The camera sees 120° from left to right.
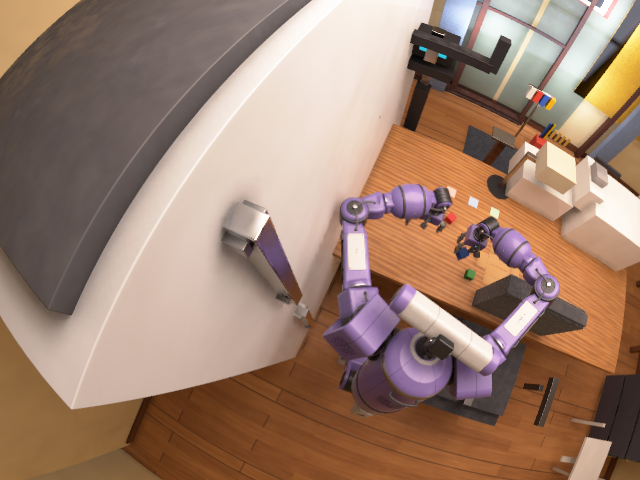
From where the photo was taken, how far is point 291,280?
0.60 metres

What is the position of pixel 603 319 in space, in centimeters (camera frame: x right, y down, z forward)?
(184.8, 51.8, 132.7)

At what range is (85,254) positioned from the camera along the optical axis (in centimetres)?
20.1

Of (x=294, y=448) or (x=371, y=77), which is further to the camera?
(x=294, y=448)

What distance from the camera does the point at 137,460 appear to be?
1717mm

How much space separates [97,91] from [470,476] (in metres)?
2.83

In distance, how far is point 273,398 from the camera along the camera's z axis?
1945 mm

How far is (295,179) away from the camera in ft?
1.71

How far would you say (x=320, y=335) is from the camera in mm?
2101

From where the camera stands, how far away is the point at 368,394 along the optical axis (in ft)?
2.92

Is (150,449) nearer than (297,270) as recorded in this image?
No

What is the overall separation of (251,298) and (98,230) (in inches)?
14.75

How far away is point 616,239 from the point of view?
1.22 metres

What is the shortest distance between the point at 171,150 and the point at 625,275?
8.730 feet

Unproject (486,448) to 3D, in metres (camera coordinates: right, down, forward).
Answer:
(1.295, 1.622, 1.732)

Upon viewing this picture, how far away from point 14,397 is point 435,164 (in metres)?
2.52

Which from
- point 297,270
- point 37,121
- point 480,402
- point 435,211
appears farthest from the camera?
point 480,402

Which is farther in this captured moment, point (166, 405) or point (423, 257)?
point (166, 405)

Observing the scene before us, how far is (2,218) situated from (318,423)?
2.15 metres

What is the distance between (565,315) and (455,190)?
930 mm

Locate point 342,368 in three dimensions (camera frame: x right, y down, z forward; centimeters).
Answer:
(15.9, 90.6, 201.6)

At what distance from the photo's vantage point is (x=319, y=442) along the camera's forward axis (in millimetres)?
1827

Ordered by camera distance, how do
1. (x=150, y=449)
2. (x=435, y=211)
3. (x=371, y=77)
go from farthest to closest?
(x=150, y=449)
(x=435, y=211)
(x=371, y=77)
